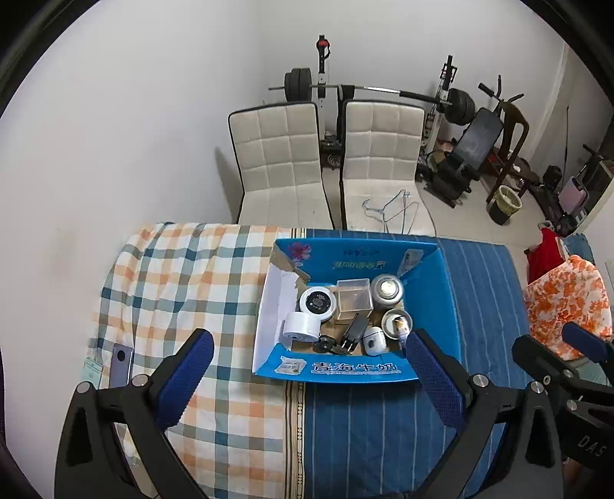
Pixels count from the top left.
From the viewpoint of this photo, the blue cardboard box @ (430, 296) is 41.5 centimeters away.
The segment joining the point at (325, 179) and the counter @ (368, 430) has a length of 171.4 centimeters.
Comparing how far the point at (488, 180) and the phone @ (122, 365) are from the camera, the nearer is the phone @ (122, 365).
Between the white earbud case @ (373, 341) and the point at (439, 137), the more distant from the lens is the point at (439, 137).
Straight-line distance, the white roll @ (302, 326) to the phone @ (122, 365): 47.7 centimeters.
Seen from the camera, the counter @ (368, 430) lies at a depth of 35.0 centimeters.
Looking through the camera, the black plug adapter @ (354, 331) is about 40.2 centimeters away.
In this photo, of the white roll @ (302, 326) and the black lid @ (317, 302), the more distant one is the black lid.
